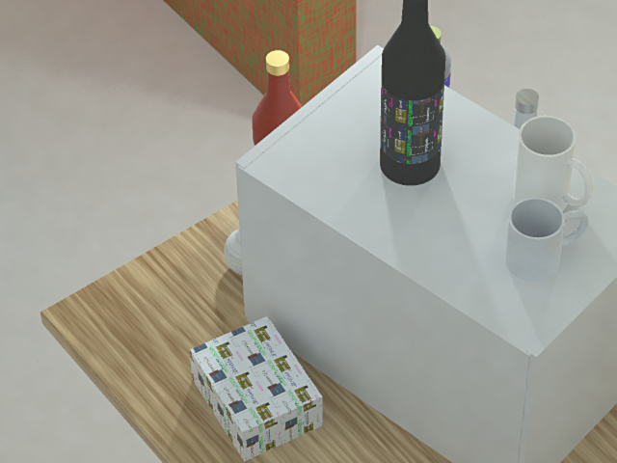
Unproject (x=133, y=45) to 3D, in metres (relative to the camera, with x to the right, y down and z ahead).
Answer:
(-0.387, -0.410, 4.473)

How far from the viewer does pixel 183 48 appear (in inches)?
175.79

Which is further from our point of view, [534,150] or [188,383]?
[188,383]

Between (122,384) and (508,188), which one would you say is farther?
(122,384)

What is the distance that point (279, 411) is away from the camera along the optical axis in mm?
2591

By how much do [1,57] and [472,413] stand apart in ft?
7.302

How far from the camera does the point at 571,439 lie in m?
2.598

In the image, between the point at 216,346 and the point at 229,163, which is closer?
the point at 216,346

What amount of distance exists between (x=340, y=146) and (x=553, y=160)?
0.299 m

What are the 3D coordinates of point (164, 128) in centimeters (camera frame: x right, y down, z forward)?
(-30.7, -21.8, 430.6)

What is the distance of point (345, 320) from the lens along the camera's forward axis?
2.584 m

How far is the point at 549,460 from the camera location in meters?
2.574

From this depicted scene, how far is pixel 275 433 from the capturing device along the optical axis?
2.610m

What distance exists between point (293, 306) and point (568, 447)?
400 millimetres

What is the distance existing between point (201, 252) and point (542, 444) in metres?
0.603

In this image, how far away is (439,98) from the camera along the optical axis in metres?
2.419

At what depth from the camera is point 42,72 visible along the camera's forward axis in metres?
4.422

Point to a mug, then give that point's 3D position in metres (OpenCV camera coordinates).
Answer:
[549, 162], at (0.285, -0.082, 2.398)
